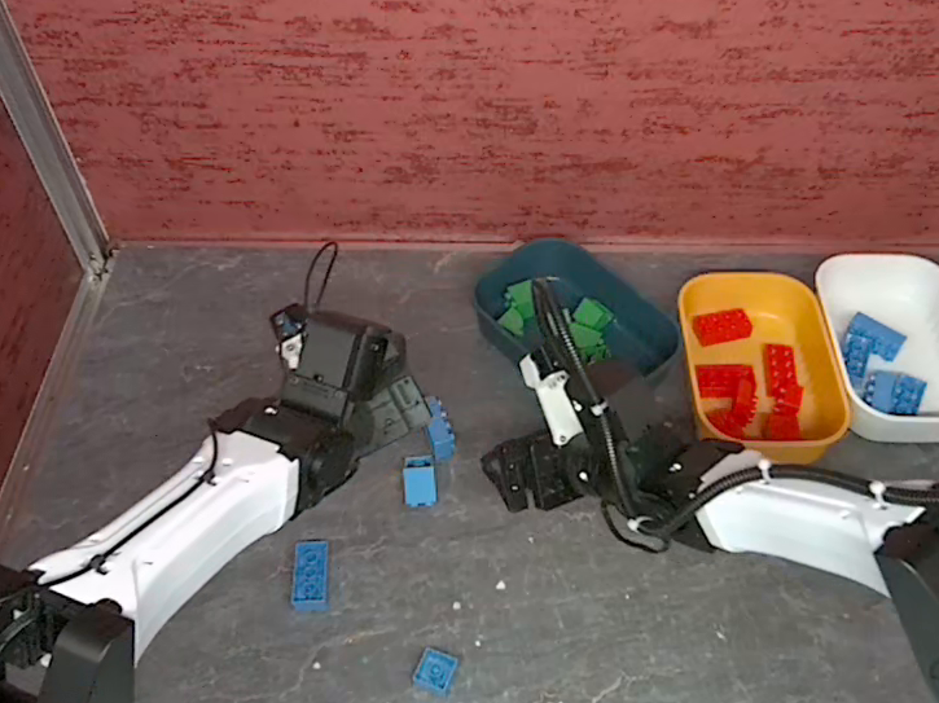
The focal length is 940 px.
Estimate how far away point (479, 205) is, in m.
1.219
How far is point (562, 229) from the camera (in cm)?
124.9
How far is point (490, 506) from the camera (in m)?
1.002
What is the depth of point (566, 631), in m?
0.915
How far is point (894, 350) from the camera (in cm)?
110.8
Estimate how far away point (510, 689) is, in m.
0.879
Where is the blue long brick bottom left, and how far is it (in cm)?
(435, 669), 87.5 cm
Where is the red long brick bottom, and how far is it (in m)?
(727, 326), 1.127 m
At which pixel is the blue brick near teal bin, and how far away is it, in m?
(312, 561), 0.940 m
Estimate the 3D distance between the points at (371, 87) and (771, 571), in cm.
68.4
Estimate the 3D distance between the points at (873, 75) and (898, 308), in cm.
28.5
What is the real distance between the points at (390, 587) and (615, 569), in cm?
22.9
